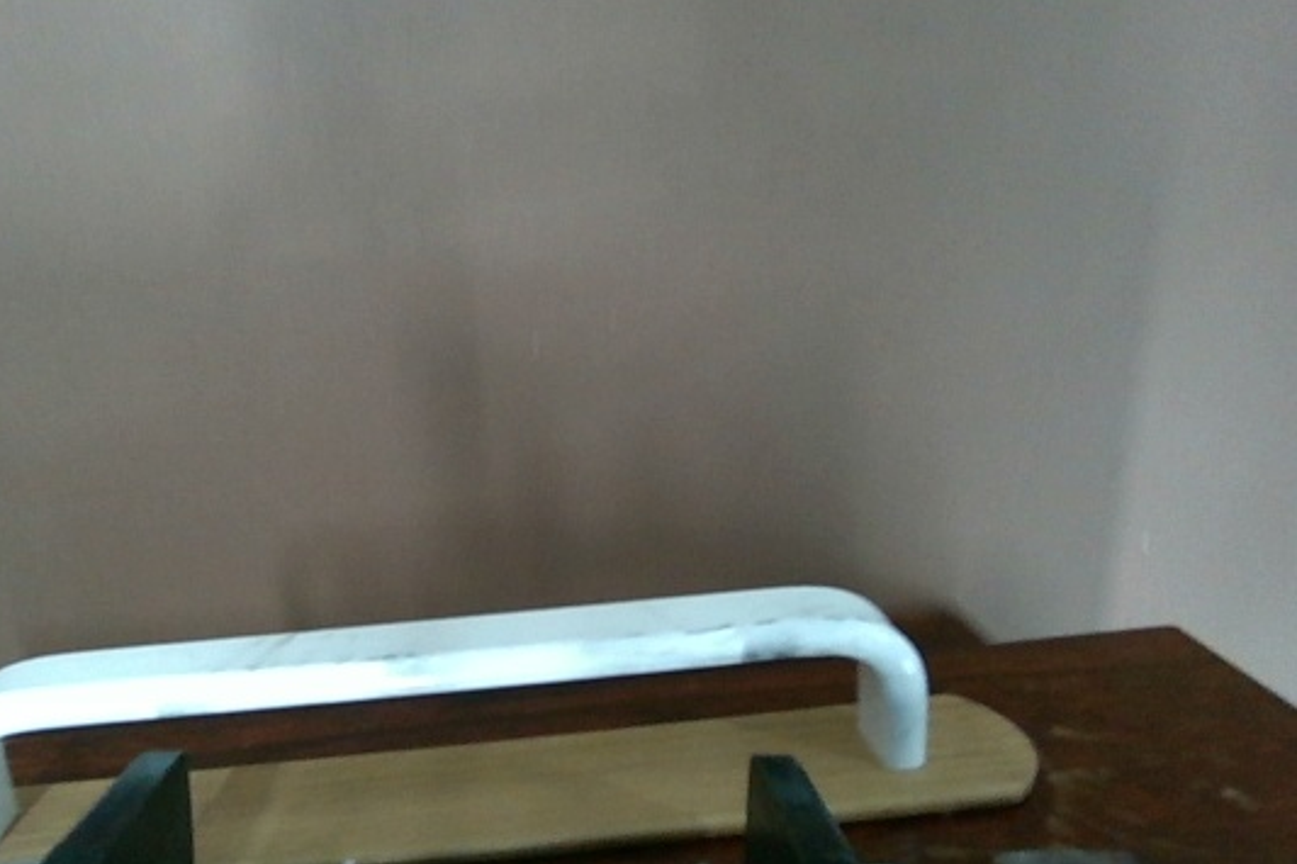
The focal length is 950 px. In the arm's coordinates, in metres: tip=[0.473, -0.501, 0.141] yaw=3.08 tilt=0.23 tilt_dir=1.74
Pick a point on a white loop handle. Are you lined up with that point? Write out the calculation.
White loop handle: at (341, 665)
Going straight down, the gripper lands at: (468, 499)
Error right in the image ≈ -0.021 m
Error up in the image ≈ 0.021 m (as if seen from straight overhead; perspective puts the point's pixel below the landing spot)
Image right, in the arm's axes = (cos(yaw), sin(yaw)) = (cos(3.08), sin(3.08)) = (-0.998, 0.062)
Image up, in the arm's axes = (-sin(yaw), cos(yaw)) = (-0.062, -0.998)
Move = error right * image right + error up * image up = -0.021 * (-0.998, 0.062) + 0.021 * (-0.062, -0.998) = (0.020, -0.022) m
Goal = tip + move = (0.473, -0.501) + (0.020, -0.022) = (0.493, -0.523) m
Distance to move = sqrt(0.020^2 + (-0.022)^2) = 0.030 m
Lined up (within 0.02 m)? 0.030 >= 0.02, so no
